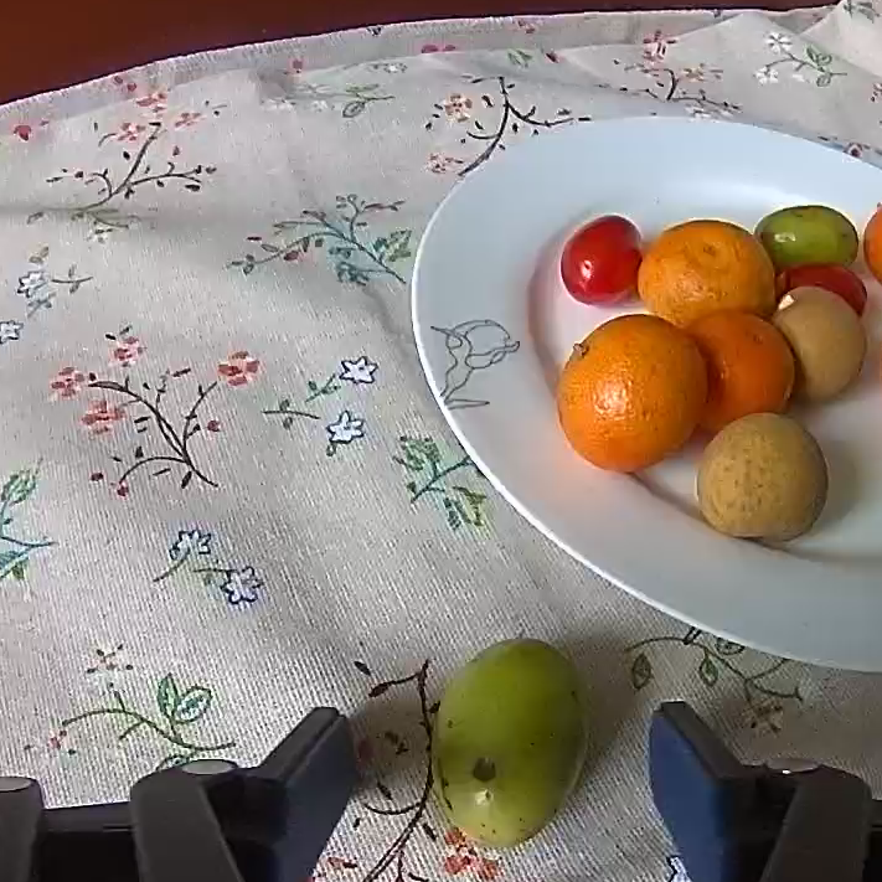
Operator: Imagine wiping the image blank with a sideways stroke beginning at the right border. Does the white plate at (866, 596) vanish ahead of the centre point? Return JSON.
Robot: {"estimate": "yes"}
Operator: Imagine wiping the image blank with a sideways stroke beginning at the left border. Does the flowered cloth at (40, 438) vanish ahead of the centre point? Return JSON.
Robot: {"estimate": "yes"}
